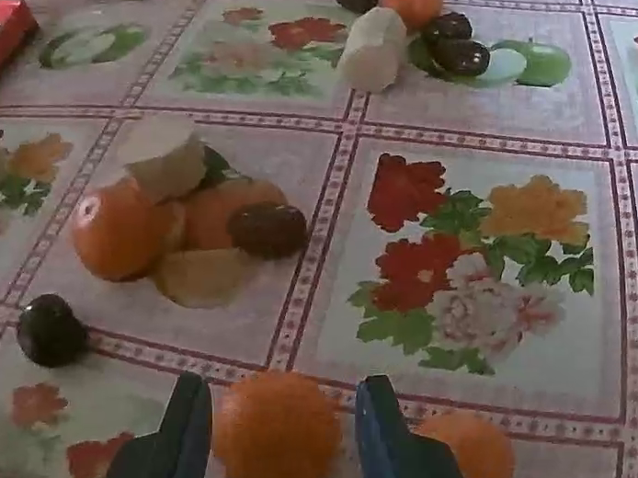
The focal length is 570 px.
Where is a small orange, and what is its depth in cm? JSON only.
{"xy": [120, 228], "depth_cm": 20.3}
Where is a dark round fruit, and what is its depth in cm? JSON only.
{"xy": [49, 332], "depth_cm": 18.9}
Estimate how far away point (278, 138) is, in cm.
25.0
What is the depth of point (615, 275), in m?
0.177
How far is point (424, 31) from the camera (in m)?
0.263
